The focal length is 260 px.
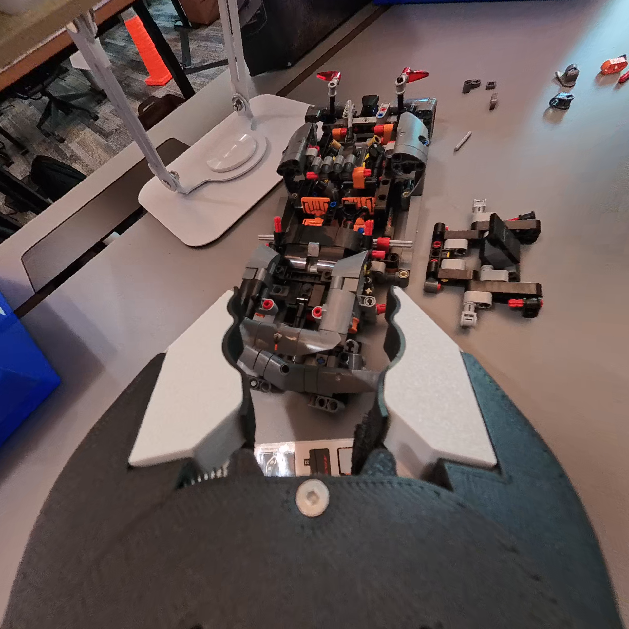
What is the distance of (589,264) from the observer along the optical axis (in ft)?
0.55

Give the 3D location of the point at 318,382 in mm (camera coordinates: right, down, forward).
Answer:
(2, 38, 149)

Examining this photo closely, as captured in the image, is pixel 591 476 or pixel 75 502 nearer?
pixel 75 502

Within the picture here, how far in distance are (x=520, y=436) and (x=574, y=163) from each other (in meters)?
0.25

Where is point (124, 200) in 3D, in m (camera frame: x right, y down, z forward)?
(-0.242, -0.146, 0.337)

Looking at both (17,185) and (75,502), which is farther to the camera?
(17,185)

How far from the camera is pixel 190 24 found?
118.50 inches

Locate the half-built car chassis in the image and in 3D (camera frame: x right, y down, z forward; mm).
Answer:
(340, 238), at (17, -49, 170)

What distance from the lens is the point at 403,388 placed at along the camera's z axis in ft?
0.25

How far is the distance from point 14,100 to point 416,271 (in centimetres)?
550.2

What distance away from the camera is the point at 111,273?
28.0cm

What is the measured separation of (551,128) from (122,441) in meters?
0.34

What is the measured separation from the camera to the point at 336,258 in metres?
0.17

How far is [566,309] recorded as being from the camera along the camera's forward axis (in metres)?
0.16

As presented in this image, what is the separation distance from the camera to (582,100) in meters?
0.23

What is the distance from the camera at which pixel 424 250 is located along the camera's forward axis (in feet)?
0.66

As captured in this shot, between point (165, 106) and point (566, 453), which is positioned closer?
point (566, 453)

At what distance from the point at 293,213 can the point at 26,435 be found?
0.935ft
